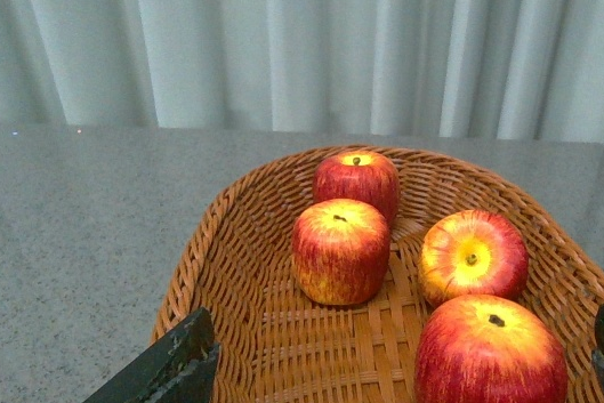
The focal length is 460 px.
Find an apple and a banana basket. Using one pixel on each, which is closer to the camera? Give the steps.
Apple: pixel (490, 378), depth ~ 18.7 cm
Banana basket: pixel (313, 399), depth ~ 24.5 cm
Comparison: 18.7 < 24.5
Answer: apple
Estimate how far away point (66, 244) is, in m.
0.394
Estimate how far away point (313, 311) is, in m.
0.308
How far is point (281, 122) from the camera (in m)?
0.656
